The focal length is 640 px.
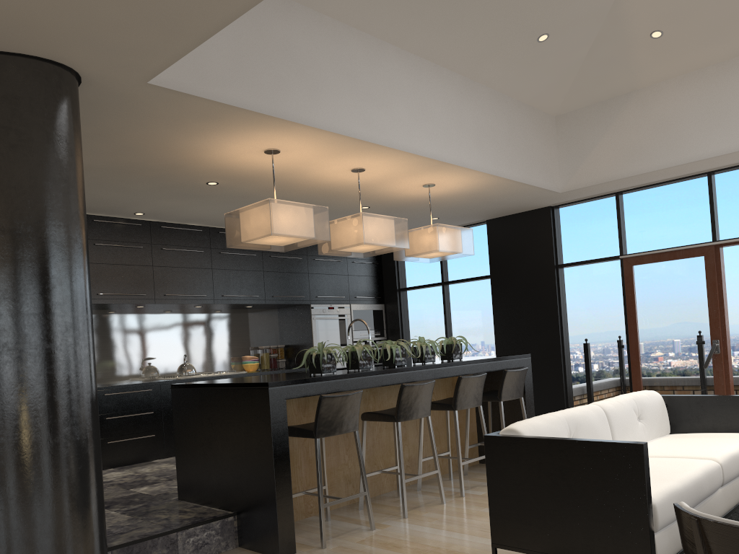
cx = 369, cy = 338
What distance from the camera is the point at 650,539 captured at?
2.71 m

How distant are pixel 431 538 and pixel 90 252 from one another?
172 inches

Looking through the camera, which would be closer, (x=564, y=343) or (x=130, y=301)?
(x=130, y=301)

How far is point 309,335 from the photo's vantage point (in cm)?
827

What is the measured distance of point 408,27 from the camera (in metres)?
4.78

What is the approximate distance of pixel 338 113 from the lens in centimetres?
444

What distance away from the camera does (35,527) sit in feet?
9.71

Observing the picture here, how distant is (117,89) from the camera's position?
347 centimetres

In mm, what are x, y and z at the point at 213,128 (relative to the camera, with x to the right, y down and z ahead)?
(-1019, -1370, 4155)

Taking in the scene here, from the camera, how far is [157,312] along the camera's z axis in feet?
24.4

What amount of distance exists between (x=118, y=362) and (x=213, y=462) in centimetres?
331

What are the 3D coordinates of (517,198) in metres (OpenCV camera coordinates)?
(1.61, -1.51, 6.91)

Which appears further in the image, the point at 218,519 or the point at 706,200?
the point at 706,200

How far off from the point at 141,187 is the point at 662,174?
4930 mm

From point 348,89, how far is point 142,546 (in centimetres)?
331

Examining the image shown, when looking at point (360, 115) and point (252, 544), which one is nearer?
point (252, 544)

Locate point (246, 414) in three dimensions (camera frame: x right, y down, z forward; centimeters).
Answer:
(-78, 48, 403)

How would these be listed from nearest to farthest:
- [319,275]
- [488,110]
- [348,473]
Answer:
[348,473] → [488,110] → [319,275]

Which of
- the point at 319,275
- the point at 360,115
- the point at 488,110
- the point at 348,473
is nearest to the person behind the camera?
the point at 360,115

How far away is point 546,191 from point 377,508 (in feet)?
12.5

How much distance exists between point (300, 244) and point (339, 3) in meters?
1.70

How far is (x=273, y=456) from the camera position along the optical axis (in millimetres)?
3852

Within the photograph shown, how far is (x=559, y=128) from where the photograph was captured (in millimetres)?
6755
